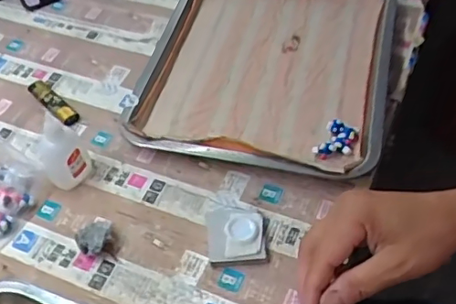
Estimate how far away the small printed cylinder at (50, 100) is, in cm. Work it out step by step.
Opposite edges: (32, 82), (75, 124)
Physical span ≈ 6.8 cm
Span in the image = √((75 − 32)² + (124 − 82)²) = 60 px
Focal length ≈ 550 px
Distance = focal length × physical span ÷ span in the image = 550 × 6.8 ÷ 60 = 62.3 cm
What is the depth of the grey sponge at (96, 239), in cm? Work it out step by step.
Opposite edges: (74, 236), (112, 236)
Physical span ≈ 3.4 cm
Span in the image = 112 − 74 = 38 px
Distance = focal length × physical span ÷ span in the image = 550 × 3.4 ÷ 38 = 49.2 cm
